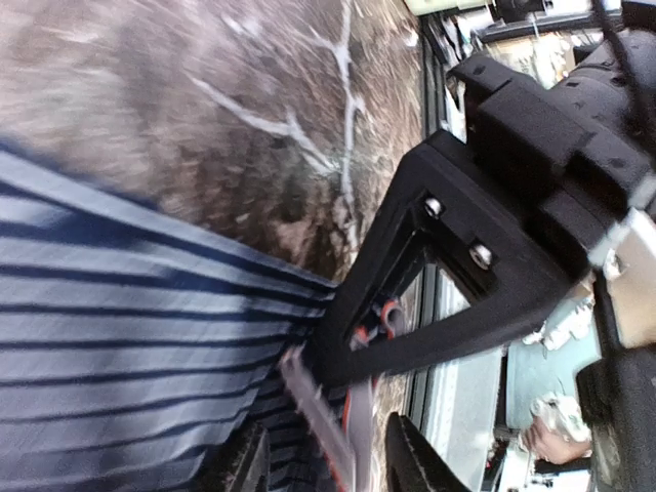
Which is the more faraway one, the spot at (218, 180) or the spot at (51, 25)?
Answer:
Comparing the spot at (218, 180) with the spot at (51, 25), the object at greater depth is the spot at (218, 180).
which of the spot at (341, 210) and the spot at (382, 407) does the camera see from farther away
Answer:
Of the spot at (341, 210) and the spot at (382, 407), the more distant from the viewpoint is the spot at (382, 407).
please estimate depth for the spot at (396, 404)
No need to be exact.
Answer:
The camera is separated from the spot at (396, 404) by 192 millimetres.
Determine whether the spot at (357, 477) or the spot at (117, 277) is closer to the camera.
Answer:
The nearer to the camera, of the spot at (357, 477) and the spot at (117, 277), is the spot at (117, 277).
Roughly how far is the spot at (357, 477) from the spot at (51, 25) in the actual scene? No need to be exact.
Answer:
The Euclidean distance from the spot at (357, 477) to the spot at (51, 25) measures 158 millimetres.
